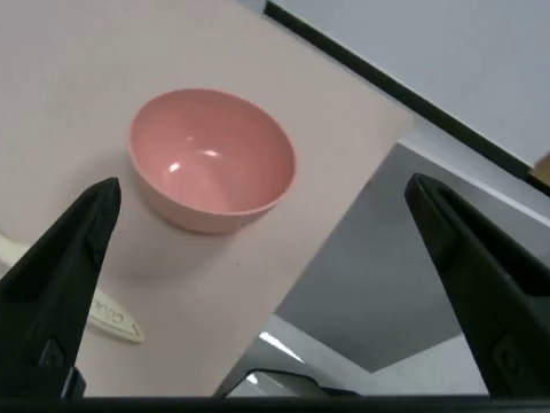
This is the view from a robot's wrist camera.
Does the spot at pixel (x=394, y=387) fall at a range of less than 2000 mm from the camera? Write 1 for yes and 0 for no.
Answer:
1
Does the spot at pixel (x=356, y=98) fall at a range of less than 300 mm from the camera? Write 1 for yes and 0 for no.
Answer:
0
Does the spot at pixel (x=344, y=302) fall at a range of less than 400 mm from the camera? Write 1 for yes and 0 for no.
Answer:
0
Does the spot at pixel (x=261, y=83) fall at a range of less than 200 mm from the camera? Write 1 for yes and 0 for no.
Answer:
0
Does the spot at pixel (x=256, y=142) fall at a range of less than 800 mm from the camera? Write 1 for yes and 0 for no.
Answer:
1
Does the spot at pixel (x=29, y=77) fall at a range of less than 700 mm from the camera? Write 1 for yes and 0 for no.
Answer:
1
